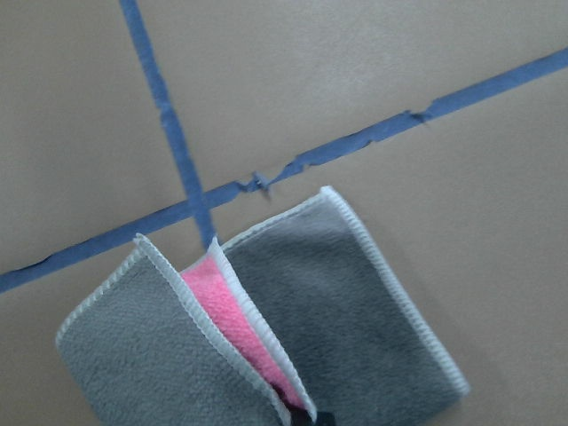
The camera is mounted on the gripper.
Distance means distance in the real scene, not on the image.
The direct distance between the point at (373, 109) and the point at (187, 144) works out to 4.2 in.
In camera coordinates, the point at (187, 144) has a depth of 9.3 in.
The camera is separated from the point at (373, 109) by 9.1 in.
The point at (357, 184) and the point at (530, 238) are 3.6 in apart.
When the point at (530, 238) and the point at (228, 52) are compared by camera distance, the farther is the point at (228, 52).
As the crow flies, the point at (23, 89) to the point at (75, 336) is 6.1 in.
